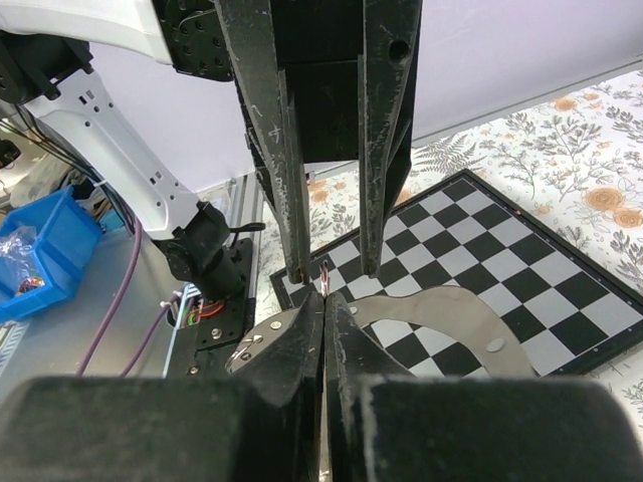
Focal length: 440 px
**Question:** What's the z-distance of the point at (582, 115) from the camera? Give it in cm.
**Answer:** 62.9 cm from the camera.

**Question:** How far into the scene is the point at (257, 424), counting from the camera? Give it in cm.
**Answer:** It's 3.7 cm away.

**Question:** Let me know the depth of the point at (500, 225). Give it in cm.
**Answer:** 51.4 cm.

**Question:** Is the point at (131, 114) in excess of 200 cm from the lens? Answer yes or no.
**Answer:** No

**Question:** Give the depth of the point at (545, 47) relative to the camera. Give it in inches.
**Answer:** 28.8 in.

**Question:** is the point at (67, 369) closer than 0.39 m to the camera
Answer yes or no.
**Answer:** No

